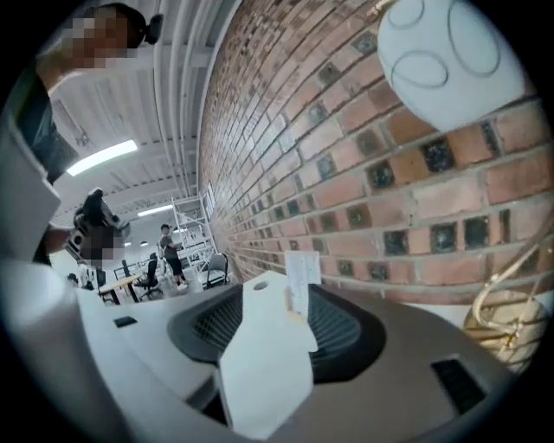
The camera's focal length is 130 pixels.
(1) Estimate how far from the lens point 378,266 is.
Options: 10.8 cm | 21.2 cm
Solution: 21.2 cm
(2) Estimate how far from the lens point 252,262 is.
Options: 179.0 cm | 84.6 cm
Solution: 84.6 cm
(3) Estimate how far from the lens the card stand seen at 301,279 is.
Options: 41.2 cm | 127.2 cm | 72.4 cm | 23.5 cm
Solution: 23.5 cm
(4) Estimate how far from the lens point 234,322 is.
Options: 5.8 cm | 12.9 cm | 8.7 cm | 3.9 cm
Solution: 8.7 cm
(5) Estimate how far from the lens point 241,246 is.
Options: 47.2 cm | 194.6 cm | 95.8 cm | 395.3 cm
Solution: 95.8 cm
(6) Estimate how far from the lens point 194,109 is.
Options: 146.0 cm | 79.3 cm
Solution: 146.0 cm
